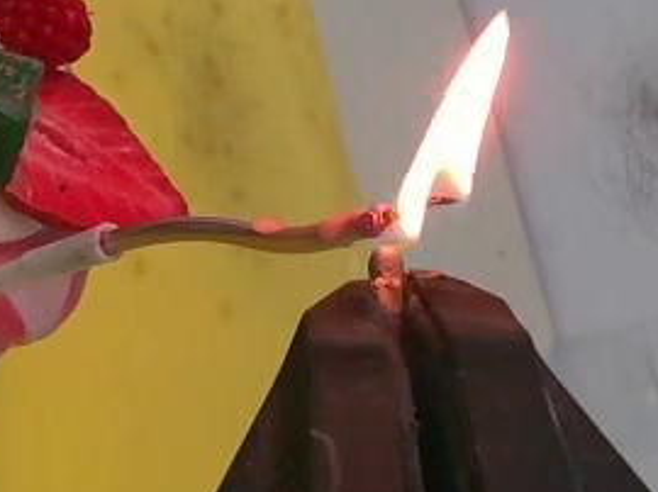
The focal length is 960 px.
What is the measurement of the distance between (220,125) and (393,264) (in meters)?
0.259

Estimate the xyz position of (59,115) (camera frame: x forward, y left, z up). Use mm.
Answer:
(155, 45, 21)

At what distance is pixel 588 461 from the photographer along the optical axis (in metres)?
0.071

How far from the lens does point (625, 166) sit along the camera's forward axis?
1.990ft

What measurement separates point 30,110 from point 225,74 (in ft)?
0.755

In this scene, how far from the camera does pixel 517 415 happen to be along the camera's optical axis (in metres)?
0.072

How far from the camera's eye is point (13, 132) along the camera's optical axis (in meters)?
0.138

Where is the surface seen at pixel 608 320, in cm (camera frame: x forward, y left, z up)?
(60.1, -17.4, -4.7)

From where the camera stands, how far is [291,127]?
39.6 centimetres

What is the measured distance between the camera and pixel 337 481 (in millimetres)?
66

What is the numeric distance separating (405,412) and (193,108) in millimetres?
281

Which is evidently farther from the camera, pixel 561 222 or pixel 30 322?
pixel 561 222

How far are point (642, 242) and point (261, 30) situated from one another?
1.017 ft

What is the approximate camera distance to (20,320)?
6.10 inches

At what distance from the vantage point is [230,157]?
1.154ft

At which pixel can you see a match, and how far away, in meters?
(386, 271), 0.100 meters
